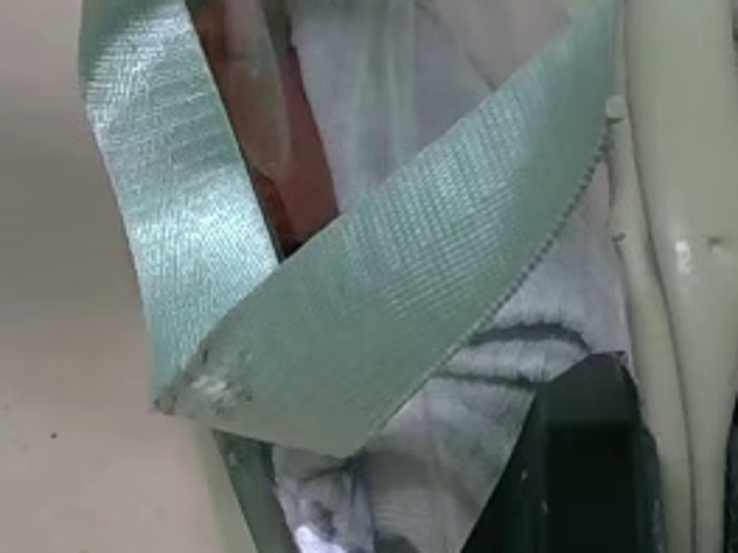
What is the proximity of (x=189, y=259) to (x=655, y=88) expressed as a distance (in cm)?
9.5

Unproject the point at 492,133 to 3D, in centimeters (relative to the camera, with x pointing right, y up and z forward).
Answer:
(1.2, 1.4, 10.5)

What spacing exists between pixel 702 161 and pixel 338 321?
5.4cm

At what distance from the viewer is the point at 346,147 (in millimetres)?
193

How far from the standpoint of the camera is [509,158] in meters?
0.10

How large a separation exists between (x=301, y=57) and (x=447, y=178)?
98 millimetres

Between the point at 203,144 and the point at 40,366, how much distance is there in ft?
0.25

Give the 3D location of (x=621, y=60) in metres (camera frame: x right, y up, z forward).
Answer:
(0.021, 0.018, 0.091)

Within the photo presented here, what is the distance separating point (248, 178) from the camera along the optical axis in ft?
0.57

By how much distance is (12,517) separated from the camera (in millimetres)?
207

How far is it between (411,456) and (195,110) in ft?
0.21

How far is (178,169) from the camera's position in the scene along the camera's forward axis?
0.17m

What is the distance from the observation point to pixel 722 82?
0.08 metres

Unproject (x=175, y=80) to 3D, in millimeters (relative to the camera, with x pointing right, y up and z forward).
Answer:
(-30, 31, 183)

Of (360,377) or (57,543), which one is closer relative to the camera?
(360,377)

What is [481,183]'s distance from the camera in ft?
0.35

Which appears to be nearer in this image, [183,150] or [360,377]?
[360,377]

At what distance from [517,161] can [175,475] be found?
0.438 feet

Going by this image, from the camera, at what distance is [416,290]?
0.12 metres

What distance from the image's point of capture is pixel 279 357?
0.13 m
